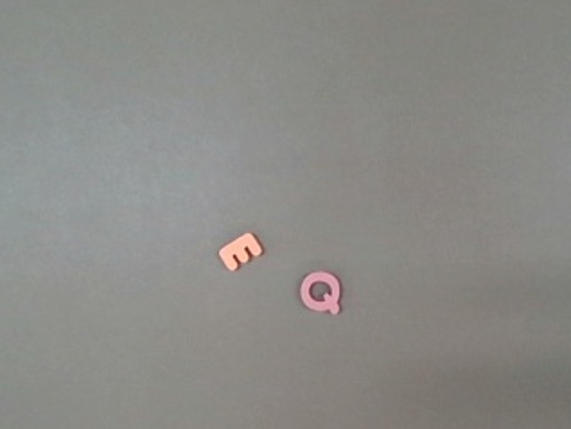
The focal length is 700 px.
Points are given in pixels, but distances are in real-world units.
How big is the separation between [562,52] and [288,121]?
232 millimetres

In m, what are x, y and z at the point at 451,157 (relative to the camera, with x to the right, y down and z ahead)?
(0.138, -0.047, 0.572)

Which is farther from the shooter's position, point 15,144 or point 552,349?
point 15,144

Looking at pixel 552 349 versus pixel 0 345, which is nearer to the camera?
pixel 552 349

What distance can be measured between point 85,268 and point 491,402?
361mm

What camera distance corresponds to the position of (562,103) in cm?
56.5

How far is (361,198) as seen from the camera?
578 millimetres

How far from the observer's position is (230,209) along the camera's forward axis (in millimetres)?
587

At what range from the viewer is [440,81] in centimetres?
57.4

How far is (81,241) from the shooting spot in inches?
23.53

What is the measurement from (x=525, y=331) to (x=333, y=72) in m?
0.268

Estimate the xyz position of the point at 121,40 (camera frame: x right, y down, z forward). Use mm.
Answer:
(-133, -141, 596)

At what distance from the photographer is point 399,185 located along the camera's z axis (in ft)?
1.888

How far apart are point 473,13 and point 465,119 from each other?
0.086 meters

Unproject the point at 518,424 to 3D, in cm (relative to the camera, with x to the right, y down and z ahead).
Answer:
(19.8, 17.9, 56.5)

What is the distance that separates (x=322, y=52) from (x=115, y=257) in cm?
24.1

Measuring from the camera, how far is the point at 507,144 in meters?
0.569

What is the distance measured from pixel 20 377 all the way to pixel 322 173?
31.0 centimetres

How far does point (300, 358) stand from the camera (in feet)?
1.906

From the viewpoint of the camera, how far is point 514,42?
1.868ft
